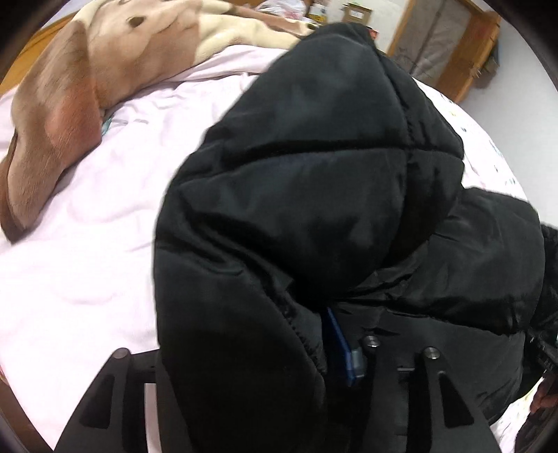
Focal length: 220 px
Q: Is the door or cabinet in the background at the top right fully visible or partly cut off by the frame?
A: Partly cut off
Q: So how far away from us is the black quilted puffer jacket near (314, 195) in this picture? Answer in millimetres. Leave out the unit.
A: 78
Q: In terms of distance to the camera, which is greater: the point at (266, 195) or the point at (156, 214)?
A: point at (156, 214)
Q: Which is the more distant of the point at (130, 332) and the point at (252, 143)?
A: point at (130, 332)
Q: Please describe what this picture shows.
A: A dark, padded garment is held up close to the camera by black gripper fingers above a bed with a pale pink cover, with a brown and cream blanket at the upper left.
Q: Could you estimate how far the point at (363, 151) is from the camera? Answer in millimetres. Leave out the unit.
A: 78
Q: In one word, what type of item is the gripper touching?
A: Garment
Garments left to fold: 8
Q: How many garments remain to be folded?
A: There are 8 garments left to fold.
